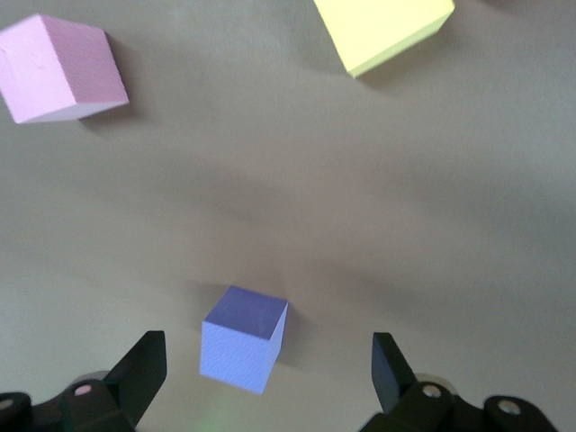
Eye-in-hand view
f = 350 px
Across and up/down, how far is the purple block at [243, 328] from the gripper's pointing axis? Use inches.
Left by 1.2 inches; down by 1.6 inches.

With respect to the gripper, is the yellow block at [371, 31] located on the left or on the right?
Right.

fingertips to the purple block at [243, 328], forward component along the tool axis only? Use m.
0.123 meters.

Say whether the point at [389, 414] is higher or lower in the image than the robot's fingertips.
Lower.

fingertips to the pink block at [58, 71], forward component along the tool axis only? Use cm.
9.5 centimeters.

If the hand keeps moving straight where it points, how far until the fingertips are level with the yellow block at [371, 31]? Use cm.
4.1 centimeters.

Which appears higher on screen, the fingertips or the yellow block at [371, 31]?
The yellow block at [371, 31].

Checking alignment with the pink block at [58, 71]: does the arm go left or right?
Left.

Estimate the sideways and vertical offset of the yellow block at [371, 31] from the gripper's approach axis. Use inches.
Right by 2.1 inches; up by 6.4 inches.

